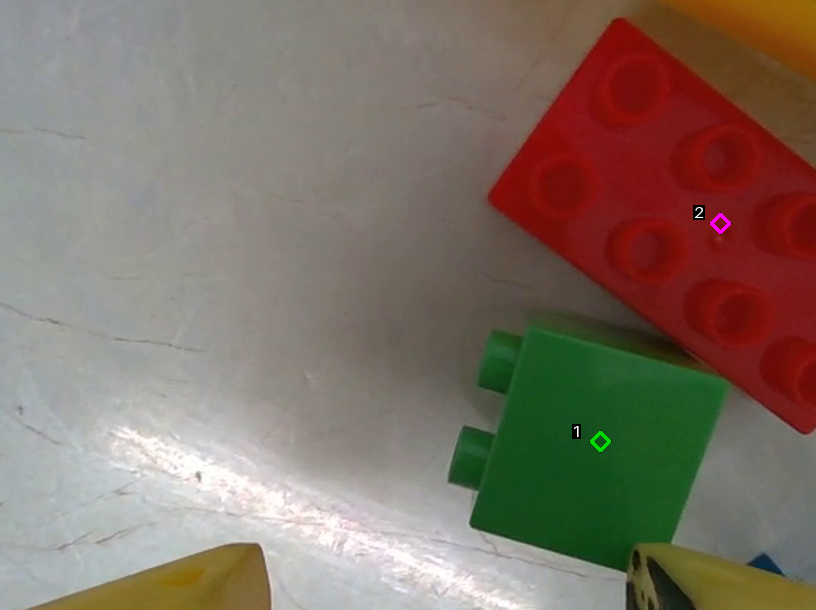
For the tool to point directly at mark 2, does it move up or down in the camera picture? Shift up.
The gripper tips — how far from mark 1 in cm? Distance is 3.0 cm.
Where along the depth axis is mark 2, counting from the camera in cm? About 9.3 cm from the camera.
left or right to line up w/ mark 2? I'd say right.
